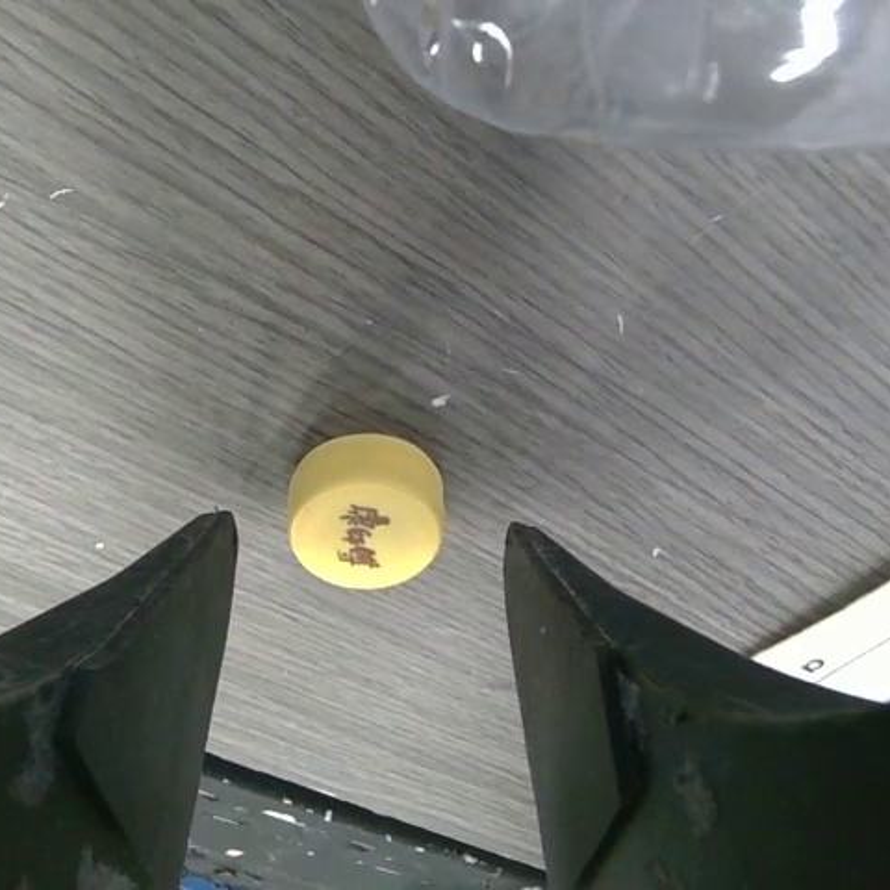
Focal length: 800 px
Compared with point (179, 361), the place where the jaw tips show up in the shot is lower.
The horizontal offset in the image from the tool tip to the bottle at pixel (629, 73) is 37 millimetres to the right.
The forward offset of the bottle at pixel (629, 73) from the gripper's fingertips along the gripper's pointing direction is 27 millimetres.
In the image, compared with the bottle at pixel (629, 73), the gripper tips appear lower.
